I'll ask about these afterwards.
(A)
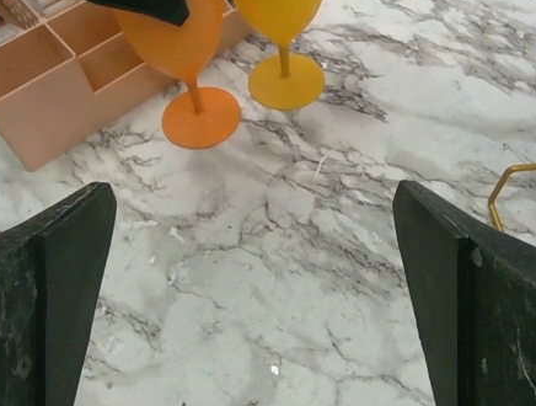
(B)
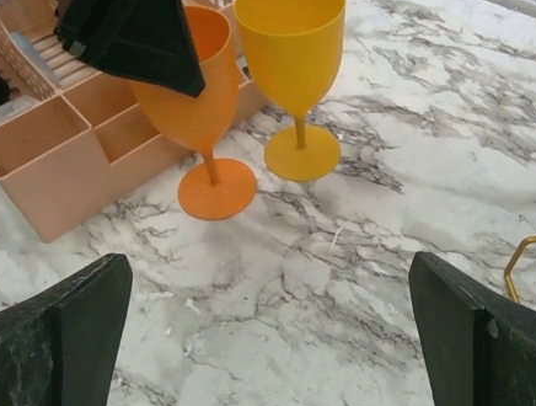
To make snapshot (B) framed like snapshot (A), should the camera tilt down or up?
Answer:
Down
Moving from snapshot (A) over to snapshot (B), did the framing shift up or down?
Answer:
Up
